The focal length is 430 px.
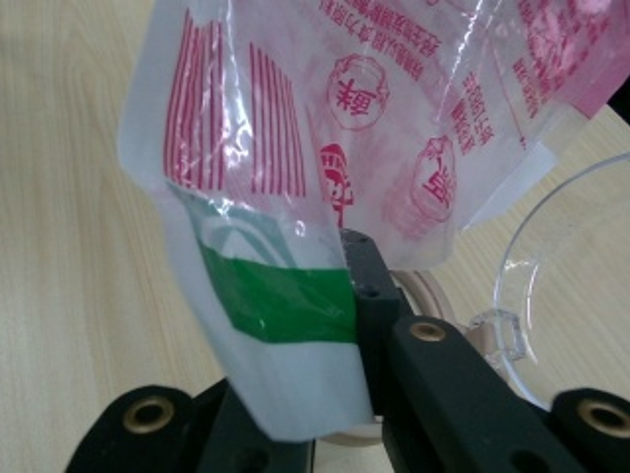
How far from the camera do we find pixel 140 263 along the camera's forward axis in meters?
0.242

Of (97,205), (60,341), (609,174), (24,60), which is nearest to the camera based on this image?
(609,174)

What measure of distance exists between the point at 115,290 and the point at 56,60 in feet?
0.658

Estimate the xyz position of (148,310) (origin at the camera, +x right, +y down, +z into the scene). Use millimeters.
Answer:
(-91, 40, 229)

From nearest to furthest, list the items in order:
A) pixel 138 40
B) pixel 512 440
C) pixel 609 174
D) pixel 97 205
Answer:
pixel 512 440
pixel 609 174
pixel 97 205
pixel 138 40

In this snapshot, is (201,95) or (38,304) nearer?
(201,95)

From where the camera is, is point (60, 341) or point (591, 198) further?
point (60, 341)

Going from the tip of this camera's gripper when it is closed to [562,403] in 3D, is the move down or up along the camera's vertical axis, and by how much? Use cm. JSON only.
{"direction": "down", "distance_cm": 1.7}

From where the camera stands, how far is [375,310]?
3.09 inches

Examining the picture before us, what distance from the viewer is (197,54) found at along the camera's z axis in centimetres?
7.1

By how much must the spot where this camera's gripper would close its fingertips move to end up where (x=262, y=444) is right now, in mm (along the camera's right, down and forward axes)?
(-10, 21, -57)

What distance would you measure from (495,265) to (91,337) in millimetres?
267

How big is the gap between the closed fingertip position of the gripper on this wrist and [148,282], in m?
0.159

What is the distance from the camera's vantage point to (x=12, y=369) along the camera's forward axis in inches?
7.70

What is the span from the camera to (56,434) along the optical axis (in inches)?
7.35

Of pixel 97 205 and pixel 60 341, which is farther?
pixel 97 205

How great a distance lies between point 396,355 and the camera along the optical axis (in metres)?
0.072

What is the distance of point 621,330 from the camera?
12.38 inches

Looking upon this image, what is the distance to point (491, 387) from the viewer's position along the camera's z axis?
2.42 inches

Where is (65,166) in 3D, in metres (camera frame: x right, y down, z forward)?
(-0.158, -0.045, 0.263)

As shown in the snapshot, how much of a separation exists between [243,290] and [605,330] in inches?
13.00

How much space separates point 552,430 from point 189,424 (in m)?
0.049

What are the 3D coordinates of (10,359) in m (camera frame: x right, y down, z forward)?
(-0.147, 0.059, 0.197)

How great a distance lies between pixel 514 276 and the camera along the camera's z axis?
0.158m

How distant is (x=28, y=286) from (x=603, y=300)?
381mm

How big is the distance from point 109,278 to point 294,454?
21.1 cm

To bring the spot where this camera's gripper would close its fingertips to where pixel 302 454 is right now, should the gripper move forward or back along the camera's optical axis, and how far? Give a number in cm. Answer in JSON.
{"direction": "back", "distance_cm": 5.9}
